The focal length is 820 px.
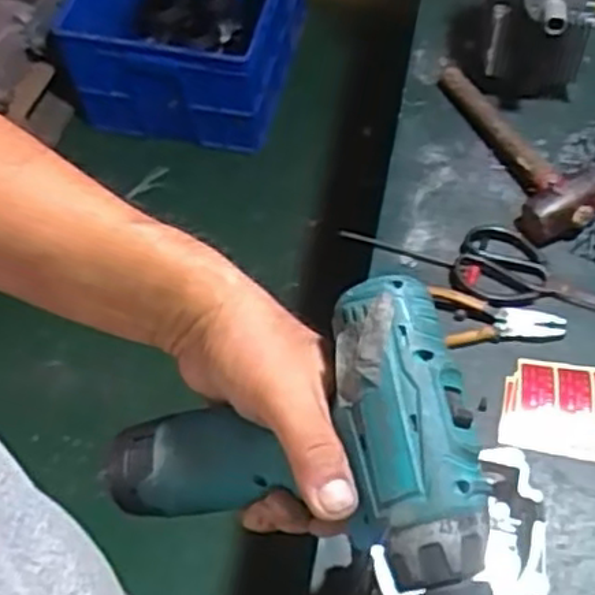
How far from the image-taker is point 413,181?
0.971 meters

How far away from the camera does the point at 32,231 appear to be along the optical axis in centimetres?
40.0

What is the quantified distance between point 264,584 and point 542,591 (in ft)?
3.152

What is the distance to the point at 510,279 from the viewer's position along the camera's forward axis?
2.873 ft

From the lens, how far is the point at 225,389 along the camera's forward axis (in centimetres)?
39.5

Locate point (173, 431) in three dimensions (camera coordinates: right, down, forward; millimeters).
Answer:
(-61, 68, 427)

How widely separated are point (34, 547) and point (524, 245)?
0.699 meters

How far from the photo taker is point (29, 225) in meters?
0.399

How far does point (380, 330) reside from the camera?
36.1 centimetres

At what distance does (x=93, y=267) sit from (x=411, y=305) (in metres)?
0.150

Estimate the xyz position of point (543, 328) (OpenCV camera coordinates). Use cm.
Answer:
(26.1, 3.3, 83.8)

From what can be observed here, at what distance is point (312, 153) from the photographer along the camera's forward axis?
203.1 centimetres

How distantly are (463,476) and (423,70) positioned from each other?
0.844 meters

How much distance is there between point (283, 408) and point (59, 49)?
5.594ft

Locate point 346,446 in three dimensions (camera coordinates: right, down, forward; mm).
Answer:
(23, 67, 366)

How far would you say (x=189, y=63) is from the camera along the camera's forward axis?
1824 mm

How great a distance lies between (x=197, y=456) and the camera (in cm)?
41.2
